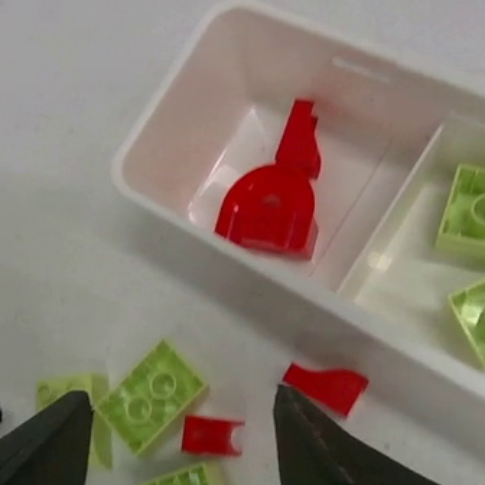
For alignment with the white tray seen at [399, 121], would you move the gripper left or right?
right
From this vantage point, how far off is the white tray seen at [399, 121] (millimeters)?
approx. 243mm
